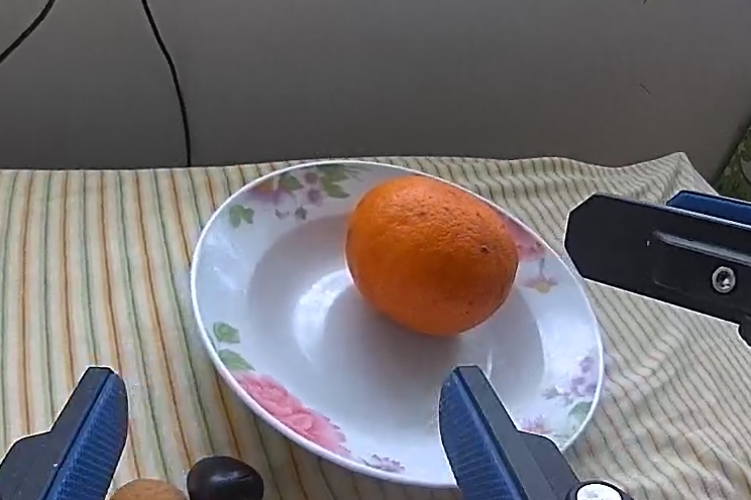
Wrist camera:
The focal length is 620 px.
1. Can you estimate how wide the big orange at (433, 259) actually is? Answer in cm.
7.2
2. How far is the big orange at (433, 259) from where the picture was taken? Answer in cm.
23.0
